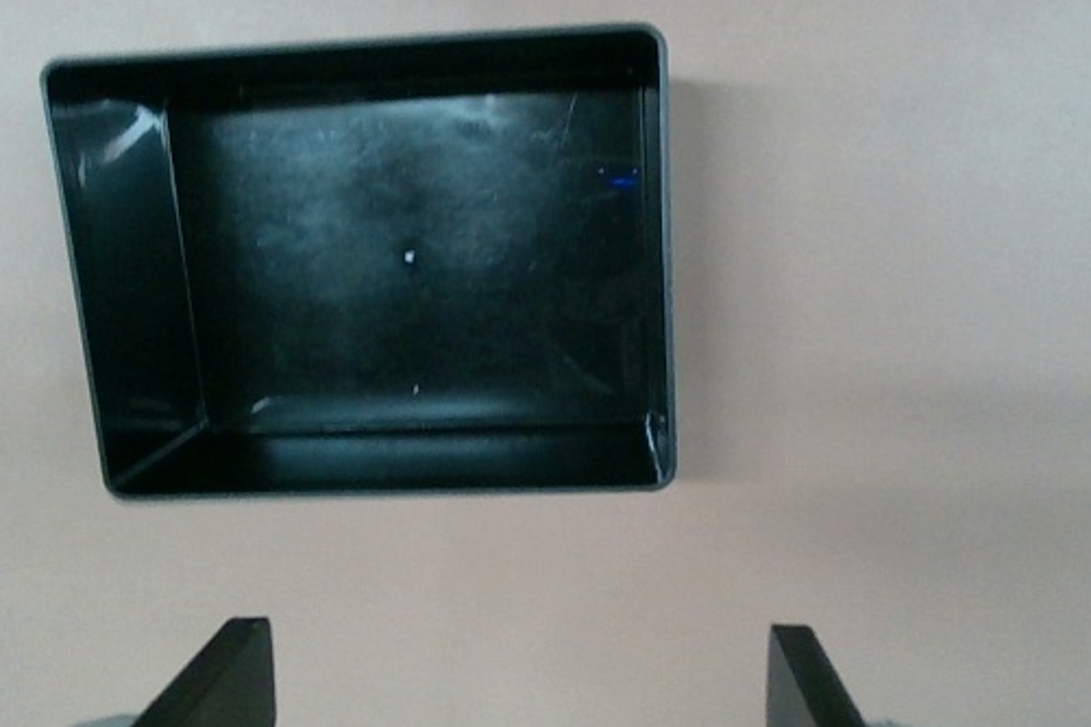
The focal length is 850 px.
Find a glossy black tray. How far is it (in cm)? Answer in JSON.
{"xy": [369, 264], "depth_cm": 53.7}
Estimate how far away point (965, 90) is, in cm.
50.1
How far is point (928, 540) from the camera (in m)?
0.554
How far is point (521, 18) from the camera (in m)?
0.507
